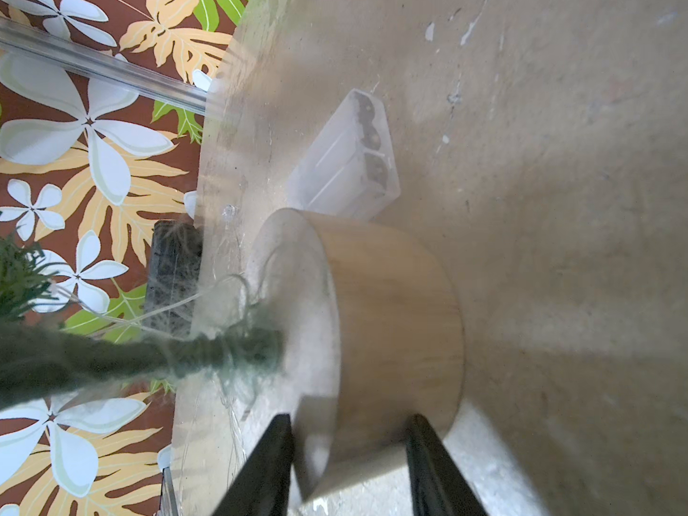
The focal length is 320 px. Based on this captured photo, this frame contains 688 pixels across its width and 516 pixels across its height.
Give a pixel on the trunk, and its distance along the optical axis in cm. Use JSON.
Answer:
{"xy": [219, 352], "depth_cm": 10.3}

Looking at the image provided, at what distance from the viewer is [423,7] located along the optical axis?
0.140 metres

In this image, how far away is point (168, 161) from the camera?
2.237ft

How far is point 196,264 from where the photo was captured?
1.762 ft

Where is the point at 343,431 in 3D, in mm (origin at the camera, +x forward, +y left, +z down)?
(84, 0, 42)

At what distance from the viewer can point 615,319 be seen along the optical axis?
7.5cm

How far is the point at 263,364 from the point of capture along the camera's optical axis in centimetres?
10.9

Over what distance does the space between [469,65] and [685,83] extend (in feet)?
0.209

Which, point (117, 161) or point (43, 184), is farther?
point (117, 161)

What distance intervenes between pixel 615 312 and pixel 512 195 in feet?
0.131

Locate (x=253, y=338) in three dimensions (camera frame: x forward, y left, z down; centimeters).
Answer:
(10.8, 3.0, 2.5)

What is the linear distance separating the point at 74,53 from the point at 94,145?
0.485 ft

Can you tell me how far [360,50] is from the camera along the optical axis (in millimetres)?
181

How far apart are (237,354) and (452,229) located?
0.085m

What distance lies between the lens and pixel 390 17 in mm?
159

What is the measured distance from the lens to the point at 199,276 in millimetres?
536

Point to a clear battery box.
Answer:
(347,155)

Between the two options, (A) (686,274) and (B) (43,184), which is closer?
(A) (686,274)

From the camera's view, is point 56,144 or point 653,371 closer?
point 653,371
